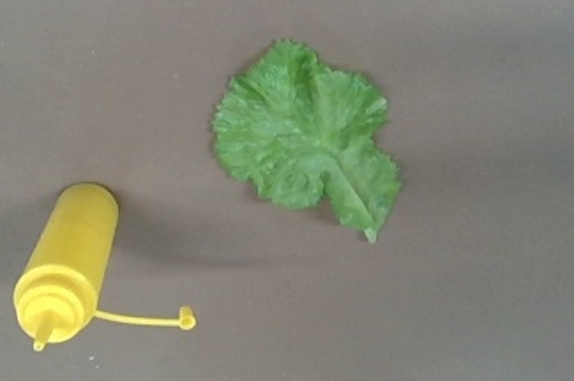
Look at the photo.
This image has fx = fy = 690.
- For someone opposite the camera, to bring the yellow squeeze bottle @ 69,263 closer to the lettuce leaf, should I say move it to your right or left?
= left
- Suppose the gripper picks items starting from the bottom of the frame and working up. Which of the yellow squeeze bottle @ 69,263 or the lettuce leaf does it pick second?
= the lettuce leaf
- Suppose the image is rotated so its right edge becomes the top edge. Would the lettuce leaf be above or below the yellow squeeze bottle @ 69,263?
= above
